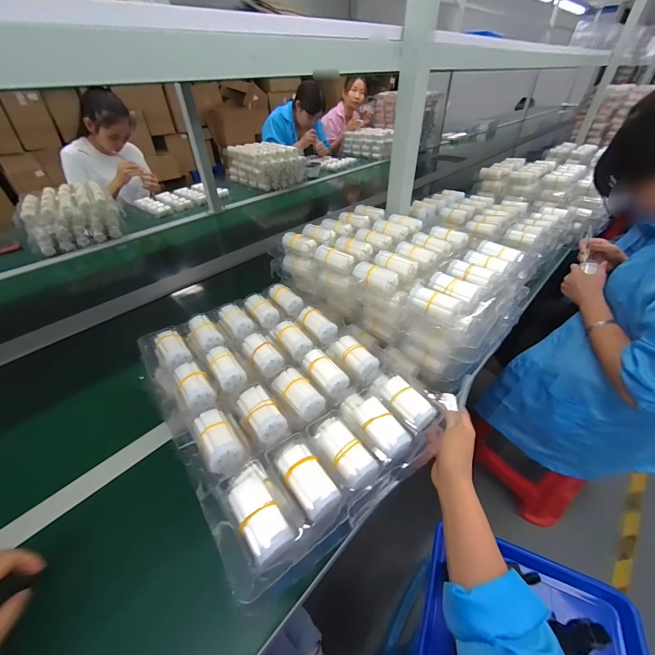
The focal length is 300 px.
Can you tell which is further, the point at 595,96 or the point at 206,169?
the point at 595,96

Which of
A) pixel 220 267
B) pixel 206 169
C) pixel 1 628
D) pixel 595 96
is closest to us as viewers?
pixel 1 628

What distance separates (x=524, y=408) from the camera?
0.813 metres

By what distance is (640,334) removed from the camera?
0.571 metres

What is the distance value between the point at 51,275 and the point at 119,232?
0.248 meters

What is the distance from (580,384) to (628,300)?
0.660ft

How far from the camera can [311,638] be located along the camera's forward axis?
2.125 ft

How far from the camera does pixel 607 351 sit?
63.0cm

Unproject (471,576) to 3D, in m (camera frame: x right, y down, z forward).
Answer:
(0.145, 0.251, 0.304)

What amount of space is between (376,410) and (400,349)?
6.71 inches

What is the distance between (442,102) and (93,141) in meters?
1.979

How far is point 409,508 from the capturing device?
822 mm

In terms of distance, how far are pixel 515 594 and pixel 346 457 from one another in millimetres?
208

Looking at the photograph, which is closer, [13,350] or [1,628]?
[1,628]

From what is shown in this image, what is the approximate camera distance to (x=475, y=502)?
0.351 m

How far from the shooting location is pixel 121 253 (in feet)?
3.332

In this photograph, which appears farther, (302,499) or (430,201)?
(430,201)

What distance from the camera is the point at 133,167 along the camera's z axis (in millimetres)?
1260

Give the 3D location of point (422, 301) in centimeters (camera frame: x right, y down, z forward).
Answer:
(12.6, -3.5, 40.2)

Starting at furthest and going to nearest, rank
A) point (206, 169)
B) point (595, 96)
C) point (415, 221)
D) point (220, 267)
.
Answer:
point (595, 96) > point (206, 169) > point (220, 267) > point (415, 221)

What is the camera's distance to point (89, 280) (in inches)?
39.10

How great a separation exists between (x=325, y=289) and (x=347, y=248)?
8.7cm

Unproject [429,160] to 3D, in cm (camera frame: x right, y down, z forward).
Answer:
(73.0, -119.2, 216.1)
